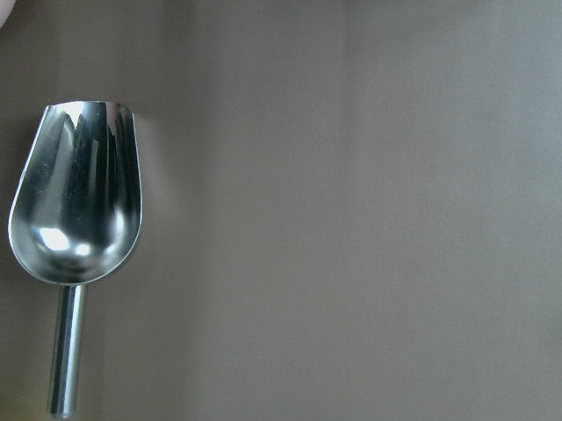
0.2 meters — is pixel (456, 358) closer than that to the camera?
No

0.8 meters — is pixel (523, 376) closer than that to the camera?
Yes

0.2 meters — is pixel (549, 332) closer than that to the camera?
No

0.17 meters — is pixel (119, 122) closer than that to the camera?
No

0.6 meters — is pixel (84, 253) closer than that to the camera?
Yes

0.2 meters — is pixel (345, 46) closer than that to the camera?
No

